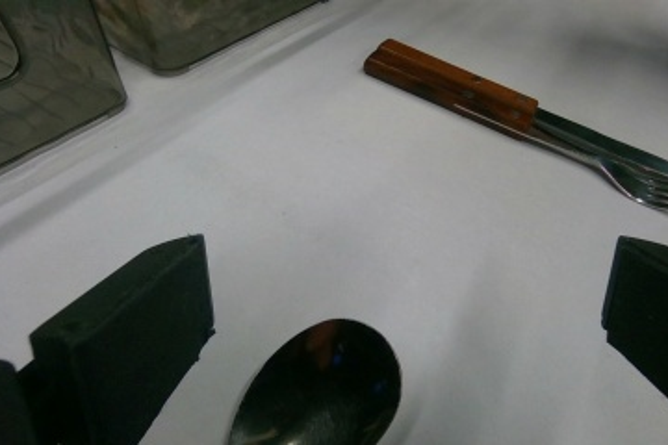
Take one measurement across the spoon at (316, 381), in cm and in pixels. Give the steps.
True size ≈ 4.1 cm
Endpoints: (251, 381), (399, 381)
Size in the image = 399 - 251 = 148 px
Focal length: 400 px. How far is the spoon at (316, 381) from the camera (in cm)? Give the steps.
Depth = focal length · true size / size in the image = 400 · 4.1 / 148 = 11.1 cm
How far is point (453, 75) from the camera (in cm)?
22.8
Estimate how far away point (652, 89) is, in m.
0.27
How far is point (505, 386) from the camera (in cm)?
13.0
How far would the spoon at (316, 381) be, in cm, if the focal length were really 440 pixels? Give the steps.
Depth = focal length · true size / size in the image = 440 · 4.1 / 148 = 12.2 cm
